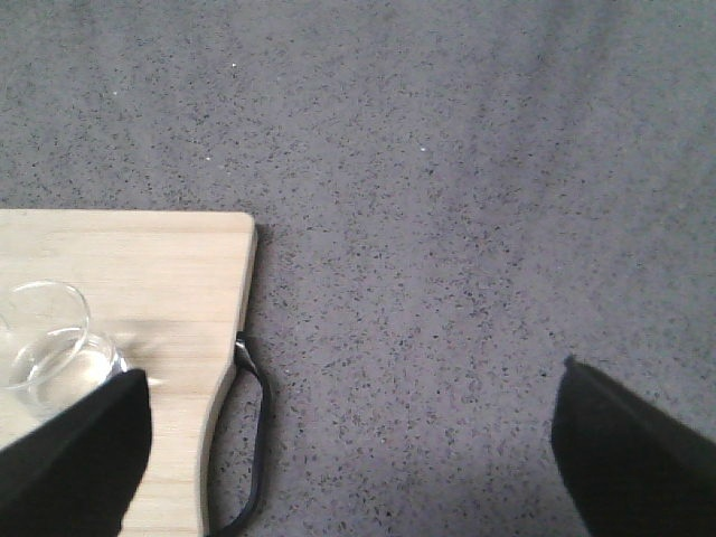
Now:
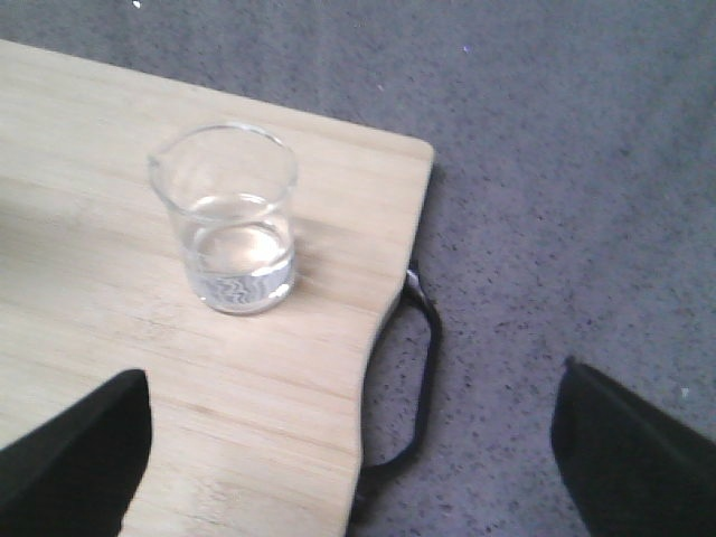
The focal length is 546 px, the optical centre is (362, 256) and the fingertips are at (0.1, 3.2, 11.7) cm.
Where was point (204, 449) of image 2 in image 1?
out of view
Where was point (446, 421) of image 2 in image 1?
[284, 469]
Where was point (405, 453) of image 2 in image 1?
[245, 512]
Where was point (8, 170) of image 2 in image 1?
out of view
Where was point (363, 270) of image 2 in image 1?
[194, 356]
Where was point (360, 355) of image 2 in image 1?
[196, 439]
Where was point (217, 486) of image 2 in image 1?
out of view
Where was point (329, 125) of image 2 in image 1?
[153, 218]
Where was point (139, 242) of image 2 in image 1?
out of view
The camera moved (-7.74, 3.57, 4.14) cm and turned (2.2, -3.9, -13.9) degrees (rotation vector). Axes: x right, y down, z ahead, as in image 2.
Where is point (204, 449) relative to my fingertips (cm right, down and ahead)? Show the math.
Match in image 1: out of view, so can't triangulate
Depth by eye ≈ 18.5 cm
Right of the camera = (x - centre x) · depth / focal length = (204 - 362) · 18.5 / 546 = -5.4 cm
Down from the camera = (y - centre y) · depth / focal length = (449 - 256) · 18.5 / 546 = 6.5 cm
Offset = (right, down, depth) - fingertips = (-5.4, 6.5, 18.5) - (0.1, 3.2, 11.7) = (-5.5, 3.3, 6.8) cm
If I closed now, would that point be between the fingertips? no
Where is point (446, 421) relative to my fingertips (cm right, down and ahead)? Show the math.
Match in image 1: (284, 469)
Lens distortion: small
Without the rotation = (284, 469) rotated by (-2.2, 3.9, 13.9) degrees = (269, 470)
Shift in x = 269 - 446 = -177 px
Pixels from centre = 269 - 362 = -93 px
Depth = (focal length · move right - pixels from centre · move ahead) / shift = (546 · (-7.74) - (-93) · 4.14) / (-177) = (-4226.04 - (-385.02)) / (-177) = -3841.02 / (-177) = 21.7 cm
Right of the camera = (x - centre x) · depth / focal length = (446 - 362) · 21.7 / 546 = 3.3 cm
Down from the camera = (y - centre y) · depth / focal length = (421 - 256) · 21.7 / 546 = 6.6 cm
Offset = (right, down, depth) - fingertips = (3.3, 6.6, 21.7) - (0.1, 3.2, 11.7) = (3.2, 3.4, 10.0) cm
If I closed now, would that point be between the fingertips? no
